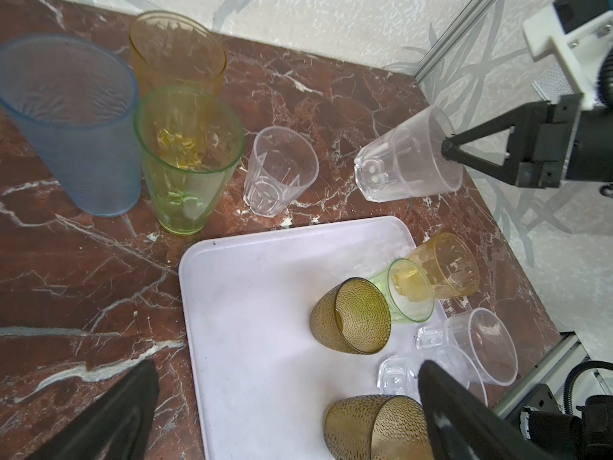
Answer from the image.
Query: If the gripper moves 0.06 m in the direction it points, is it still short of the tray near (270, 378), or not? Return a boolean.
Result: True
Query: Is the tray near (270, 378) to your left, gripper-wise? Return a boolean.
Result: True
